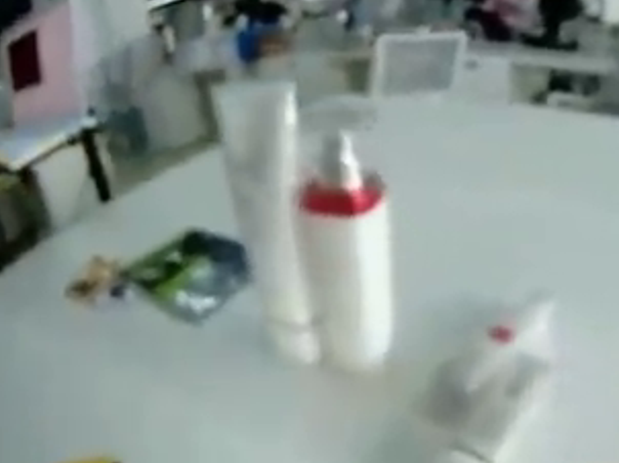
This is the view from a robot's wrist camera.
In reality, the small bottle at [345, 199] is 4.8 centimetres wide.
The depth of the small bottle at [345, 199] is 21.8 centimetres.
